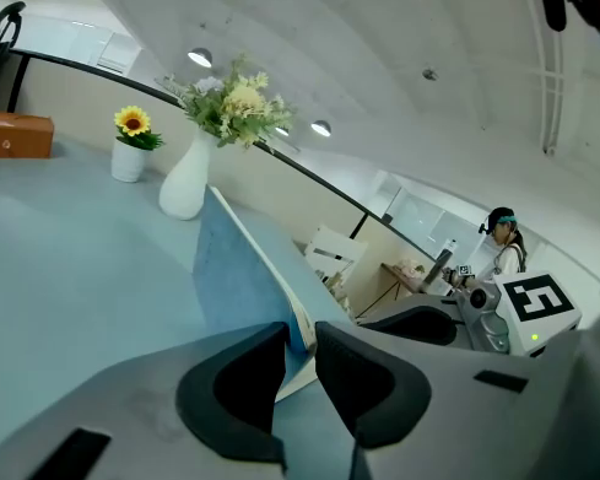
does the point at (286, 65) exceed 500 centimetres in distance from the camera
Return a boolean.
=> False
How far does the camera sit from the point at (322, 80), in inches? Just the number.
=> 129.2
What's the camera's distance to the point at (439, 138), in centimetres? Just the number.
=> 275.6
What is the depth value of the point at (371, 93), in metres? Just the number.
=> 3.160
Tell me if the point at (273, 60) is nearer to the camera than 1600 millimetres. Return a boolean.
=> False
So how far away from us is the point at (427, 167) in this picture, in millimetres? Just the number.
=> 2948
